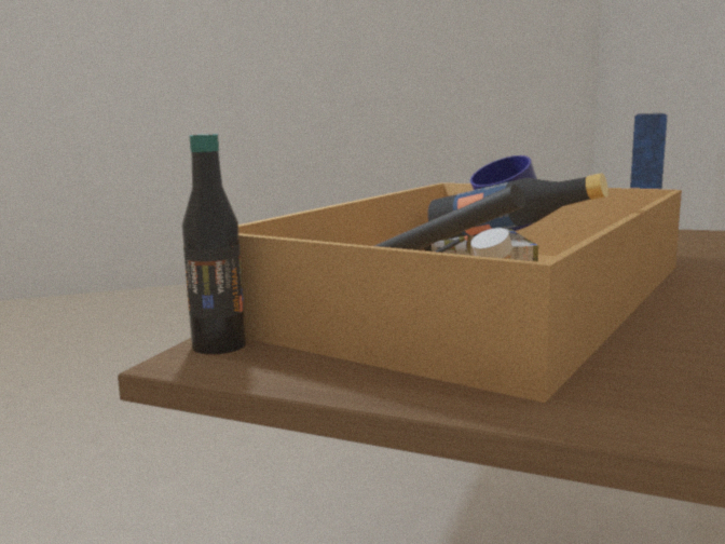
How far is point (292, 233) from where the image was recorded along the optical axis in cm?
90.1

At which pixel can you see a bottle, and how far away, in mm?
(536,201), 874 mm

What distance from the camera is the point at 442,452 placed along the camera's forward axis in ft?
1.821

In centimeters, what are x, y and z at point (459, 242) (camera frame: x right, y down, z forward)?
(15.6, -4.8, 110.9)

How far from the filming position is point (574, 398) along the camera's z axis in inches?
23.50

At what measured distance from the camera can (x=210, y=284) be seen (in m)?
0.705

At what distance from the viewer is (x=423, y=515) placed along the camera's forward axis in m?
1.526

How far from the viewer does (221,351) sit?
2.371 feet

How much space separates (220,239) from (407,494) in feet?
3.600

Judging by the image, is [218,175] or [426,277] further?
[218,175]

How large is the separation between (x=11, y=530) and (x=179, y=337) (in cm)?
136.6

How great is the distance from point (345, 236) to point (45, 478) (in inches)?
46.84

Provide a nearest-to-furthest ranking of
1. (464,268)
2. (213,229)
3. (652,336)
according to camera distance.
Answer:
(464,268)
(213,229)
(652,336)

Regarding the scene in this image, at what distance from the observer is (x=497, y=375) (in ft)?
1.997

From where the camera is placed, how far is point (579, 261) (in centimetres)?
63.4

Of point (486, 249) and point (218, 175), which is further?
point (486, 249)

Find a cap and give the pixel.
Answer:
[492,243]

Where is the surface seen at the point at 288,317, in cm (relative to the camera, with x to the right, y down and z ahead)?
(-8.0, 5.0, 73.2)

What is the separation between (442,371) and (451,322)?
0.165 feet
